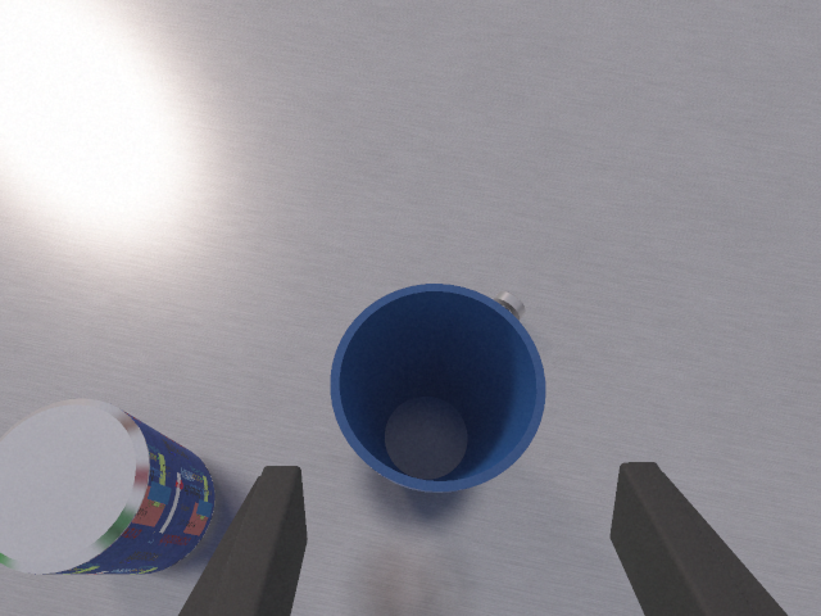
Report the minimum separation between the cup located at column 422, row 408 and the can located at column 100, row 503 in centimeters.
Roughly 8.5 cm
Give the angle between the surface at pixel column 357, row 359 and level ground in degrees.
Roughly 83 degrees
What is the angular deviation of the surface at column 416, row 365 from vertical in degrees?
Roughly 10 degrees
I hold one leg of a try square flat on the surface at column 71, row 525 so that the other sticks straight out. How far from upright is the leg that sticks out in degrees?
Roughly 0 degrees
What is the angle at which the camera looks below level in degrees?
Roughly 65 degrees
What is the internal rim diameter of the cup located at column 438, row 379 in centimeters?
Roughly 8.8 cm
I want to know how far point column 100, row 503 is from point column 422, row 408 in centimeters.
Roughly 19.1 cm
